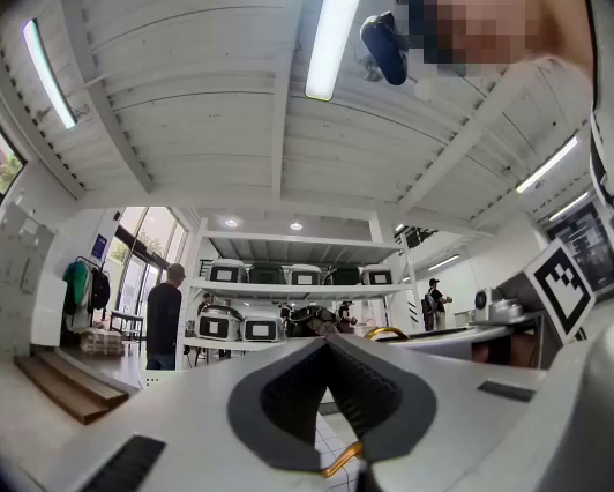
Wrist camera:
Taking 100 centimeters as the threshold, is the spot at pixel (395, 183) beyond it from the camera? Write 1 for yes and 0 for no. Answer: 1
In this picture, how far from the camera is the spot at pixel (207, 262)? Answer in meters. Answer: It's 6.05 meters away.
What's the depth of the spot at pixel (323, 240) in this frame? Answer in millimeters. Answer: Roughly 1508 millimeters from the viewpoint.
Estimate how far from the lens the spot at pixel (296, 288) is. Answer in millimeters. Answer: About 1274 millimeters.
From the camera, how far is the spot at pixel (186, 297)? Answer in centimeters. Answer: Close to 108 centimeters.
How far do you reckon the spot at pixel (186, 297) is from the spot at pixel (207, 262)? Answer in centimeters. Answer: That's roughly 575 centimeters.
